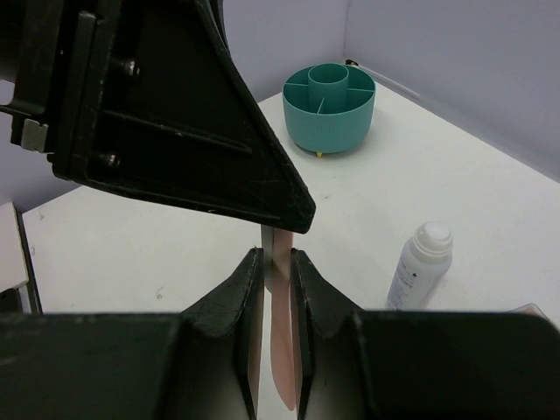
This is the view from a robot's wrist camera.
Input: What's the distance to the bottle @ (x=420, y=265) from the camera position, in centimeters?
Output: 30.2 cm
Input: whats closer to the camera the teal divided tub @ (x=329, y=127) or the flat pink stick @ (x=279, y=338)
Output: the flat pink stick
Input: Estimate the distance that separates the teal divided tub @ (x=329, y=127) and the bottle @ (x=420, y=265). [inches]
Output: 11.2 in
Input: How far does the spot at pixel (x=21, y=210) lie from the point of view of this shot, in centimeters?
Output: 60.0 cm
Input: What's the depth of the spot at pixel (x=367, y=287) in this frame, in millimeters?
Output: 426 mm
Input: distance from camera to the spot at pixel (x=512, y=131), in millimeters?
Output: 570 mm
